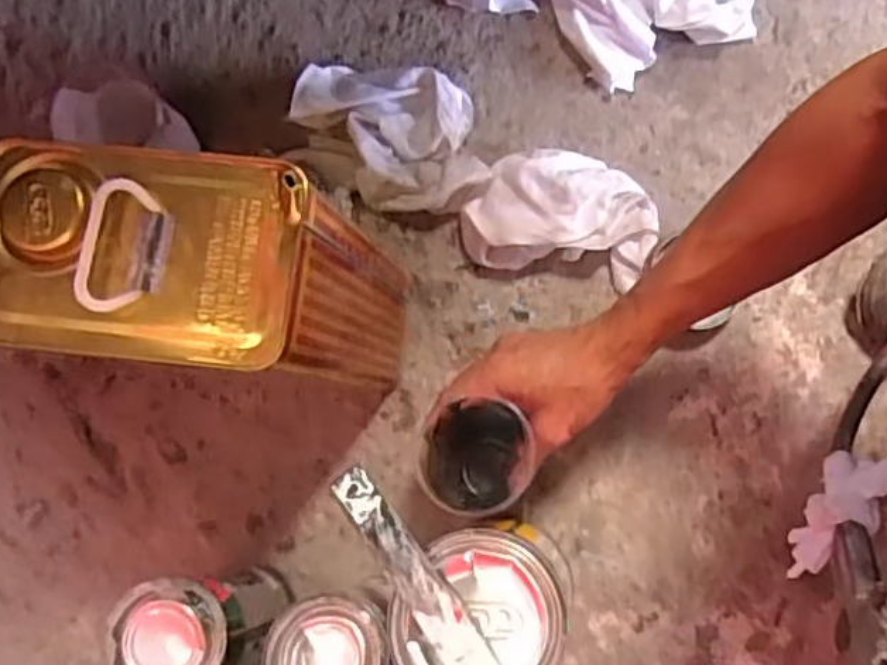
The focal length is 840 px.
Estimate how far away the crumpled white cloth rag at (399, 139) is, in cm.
66.3
